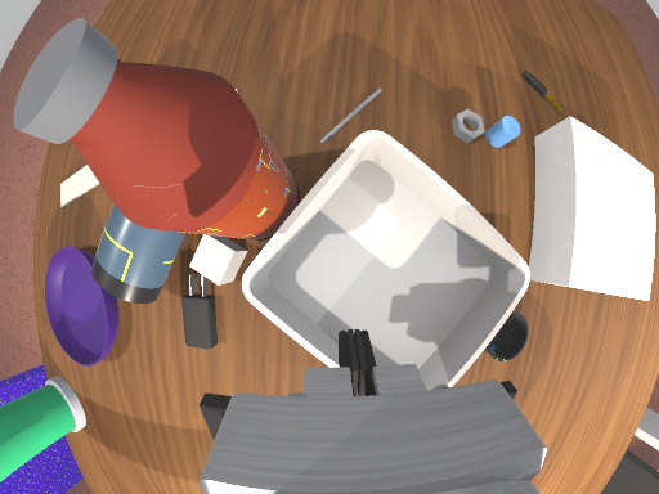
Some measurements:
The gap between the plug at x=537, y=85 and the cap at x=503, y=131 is 0.090 m.
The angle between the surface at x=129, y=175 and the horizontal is 62°.
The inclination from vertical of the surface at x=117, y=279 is 63°.
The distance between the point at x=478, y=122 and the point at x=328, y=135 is 0.136 m.
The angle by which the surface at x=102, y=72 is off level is 90°.
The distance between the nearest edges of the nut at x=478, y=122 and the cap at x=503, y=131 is 0.010 m.
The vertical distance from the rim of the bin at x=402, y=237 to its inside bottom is 0.049 m.
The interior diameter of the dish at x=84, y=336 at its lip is 0.133 m.
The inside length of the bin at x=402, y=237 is 0.152 m.
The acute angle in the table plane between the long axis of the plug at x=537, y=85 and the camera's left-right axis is 41°.
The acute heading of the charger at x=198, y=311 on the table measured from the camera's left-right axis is 90°.
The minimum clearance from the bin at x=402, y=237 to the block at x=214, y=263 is 0.021 m.
